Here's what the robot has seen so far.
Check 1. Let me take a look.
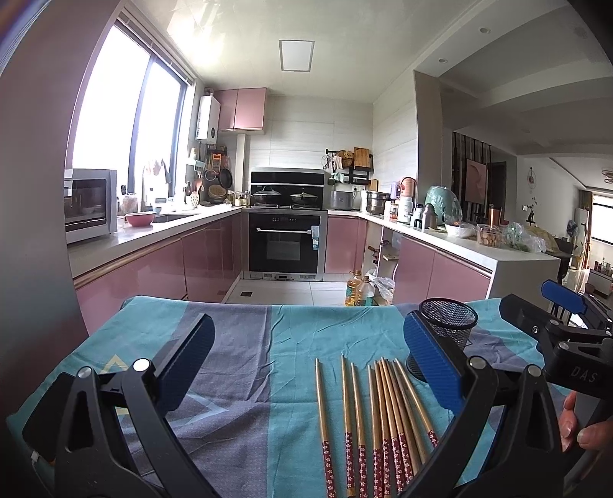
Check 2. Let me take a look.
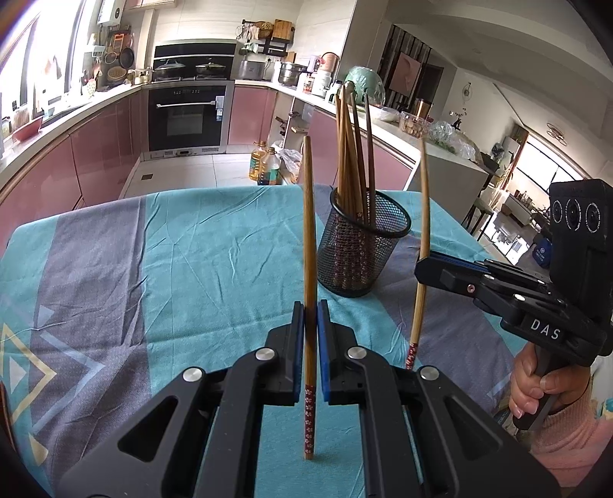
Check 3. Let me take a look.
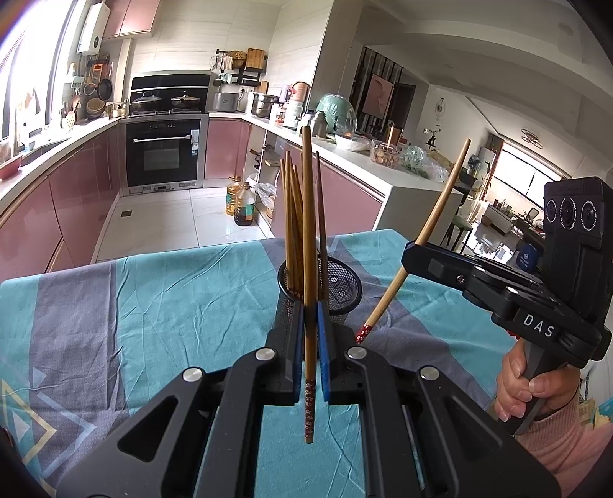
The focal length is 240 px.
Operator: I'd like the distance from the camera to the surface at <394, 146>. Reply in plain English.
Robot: Approximately 100 cm.
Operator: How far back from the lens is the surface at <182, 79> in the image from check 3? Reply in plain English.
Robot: The surface at <182, 79> in the image from check 3 sits about 170 cm away.
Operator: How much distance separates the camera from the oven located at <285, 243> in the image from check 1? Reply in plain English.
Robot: Somewhere near 249 cm.
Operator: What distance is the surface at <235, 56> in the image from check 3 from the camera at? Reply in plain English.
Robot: The depth is 188 cm.
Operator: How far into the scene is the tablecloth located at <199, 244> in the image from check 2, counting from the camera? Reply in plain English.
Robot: 27 cm from the camera.
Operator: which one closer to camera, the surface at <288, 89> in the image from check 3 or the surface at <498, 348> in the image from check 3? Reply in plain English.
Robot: The surface at <498, 348> in the image from check 3 is nearer the lens.
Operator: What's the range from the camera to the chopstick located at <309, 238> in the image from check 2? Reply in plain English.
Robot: Estimated at 12 cm.
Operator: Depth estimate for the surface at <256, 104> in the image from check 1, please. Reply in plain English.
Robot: The depth is 239 cm.
